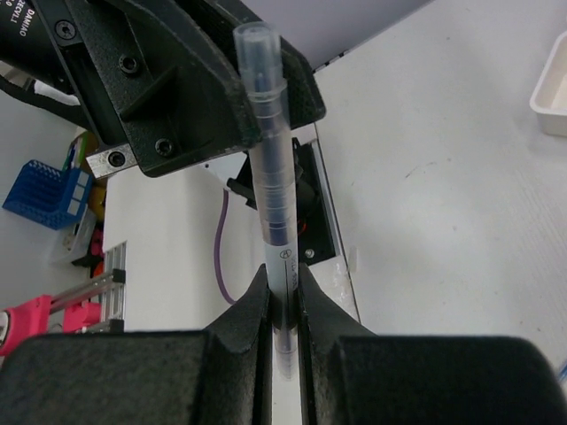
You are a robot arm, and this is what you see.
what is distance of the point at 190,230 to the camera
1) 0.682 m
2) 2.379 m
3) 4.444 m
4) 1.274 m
1

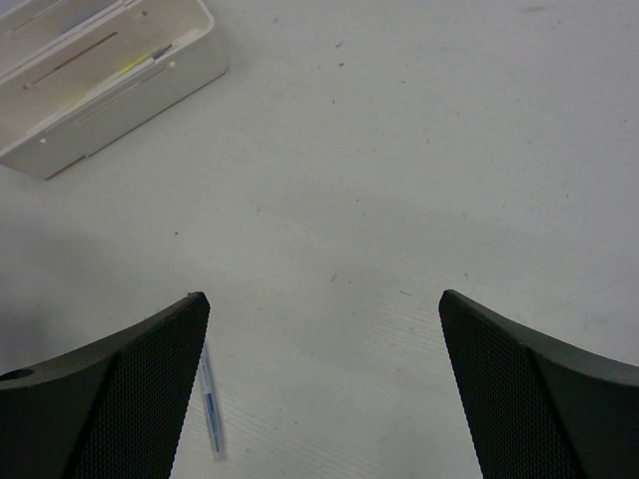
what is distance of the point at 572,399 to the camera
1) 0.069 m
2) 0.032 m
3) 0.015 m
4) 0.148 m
1

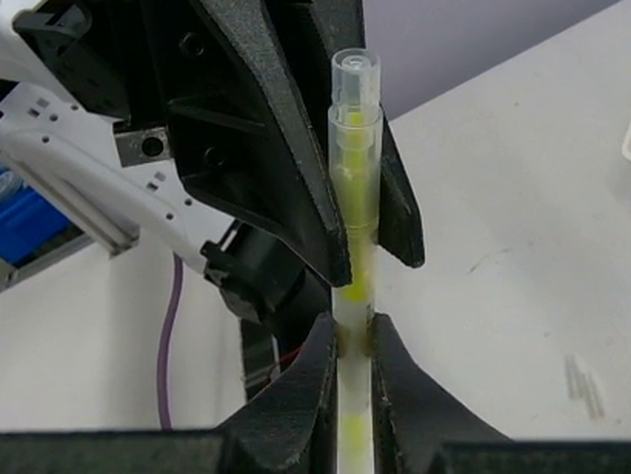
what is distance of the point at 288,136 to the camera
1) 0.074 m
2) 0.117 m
2

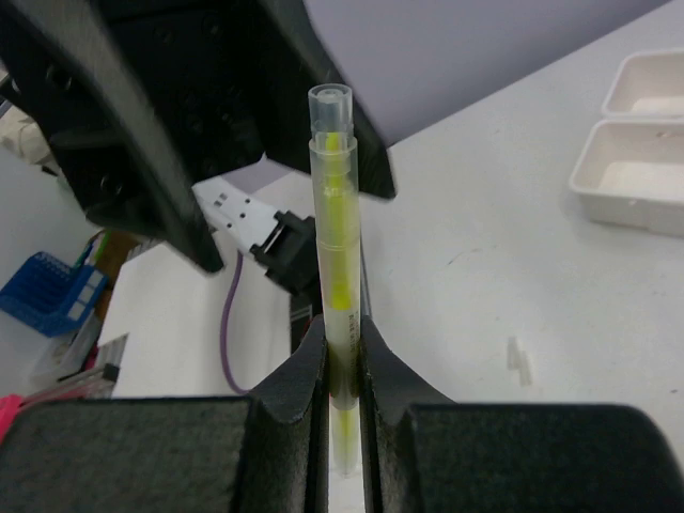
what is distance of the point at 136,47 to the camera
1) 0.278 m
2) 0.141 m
2

